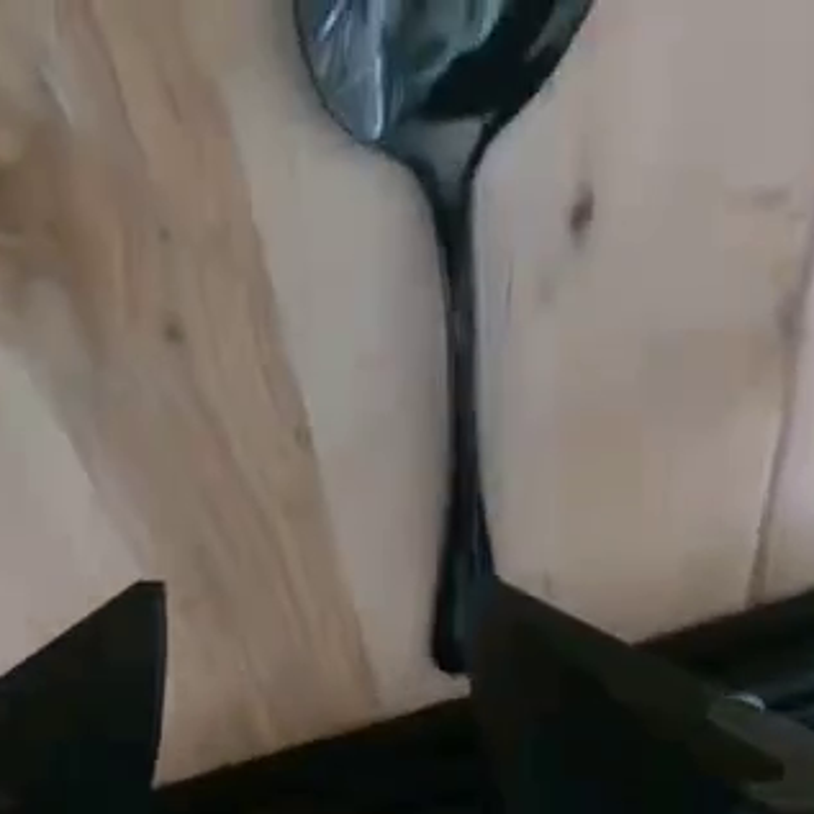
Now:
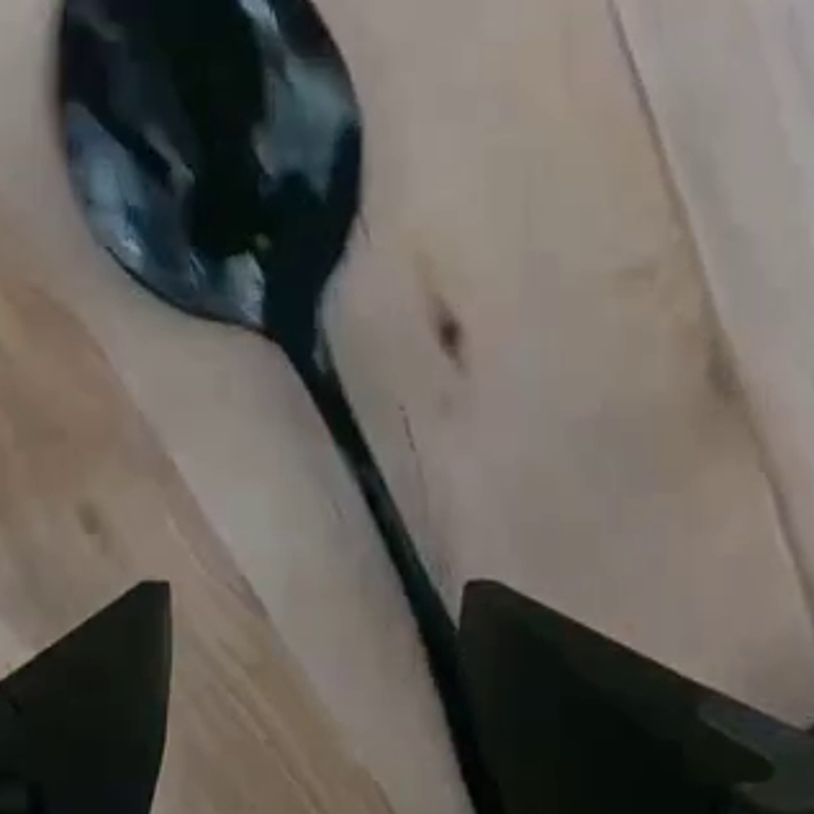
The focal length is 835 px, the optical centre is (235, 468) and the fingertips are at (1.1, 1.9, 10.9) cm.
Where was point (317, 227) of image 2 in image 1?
[509, 79]
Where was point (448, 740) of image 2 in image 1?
[432, 585]
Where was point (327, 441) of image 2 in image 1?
[438, 299]
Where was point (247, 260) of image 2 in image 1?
[428, 100]
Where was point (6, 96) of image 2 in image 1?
out of view
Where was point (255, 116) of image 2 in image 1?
out of view
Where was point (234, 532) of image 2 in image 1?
[310, 375]
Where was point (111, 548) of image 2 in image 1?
[187, 361]
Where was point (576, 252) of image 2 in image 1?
[726, 166]
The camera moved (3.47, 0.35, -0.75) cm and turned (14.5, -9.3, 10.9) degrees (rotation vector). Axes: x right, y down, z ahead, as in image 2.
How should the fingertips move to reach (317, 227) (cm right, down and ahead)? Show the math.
In image 1: (509, 79)
Lens distortion: small
Corrected for the turn = (509, 79) rotated by (-14.5, 9.3, -10.9) degrees = (577, 243)
Shift in x = 577 - 317 = 260 px
Pixels from centre = 577 - 235 = 342 px
Depth = (focal length * move right - pixels from centre * move ahead) / shift = (835 * 3.47 - 342 * (-0.75)) / 260 = (2897.45 - (-256.5)) / 260 = 3153.95 / 260 = 12.1 cm
Right of the camera = (x - centre x) * depth / focal length = (317 - 235) * 12.1 / 835 = 1.2 cm
Down from the camera = (y - centre y) * depth / focal length = (227 - 468) * 12.1 / 835 = -3.5 cm
Offset = (right, down, depth) - fingertips = (1.2, -3.5, 12.1) - (1.1, 1.9, 10.9) = (0.1, -5.4, 1.2) cm
Between the fingers? no
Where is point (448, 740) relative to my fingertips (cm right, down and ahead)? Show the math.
In image 1: (432, 585)
Lens distortion: small
Corrected for the turn = (432, 585) rotated by (-14.5, 9.3, -10.9) degrees = (644, 766)
Shift in x = 644 - 448 = 196 px
Pixels from centre = 644 - 235 = 409 px
Depth = (focal length * move right - pixels from centre * move ahead) / shift = (835 * 3.47 - 409 * (-0.75)) / 196 = (2897.45 - (-306.75)) / 196 = 3204.2 / 196 = 16.3 cm
Right of the camera = (x - centre x) * depth / focal length = (448 - 235) * 16.3 / 835 = 4.2 cm
Down from the camera = (y - centre y) * depth / focal length = (740 - 468) * 16.3 / 835 = 5.3 cm
Offset = (right, down, depth) - fingertips = (4.2, 5.3, 16.3) - (1.1, 1.9, 10.9) = (3.1, 3.4, 5.4) cm
Between the fingers? no
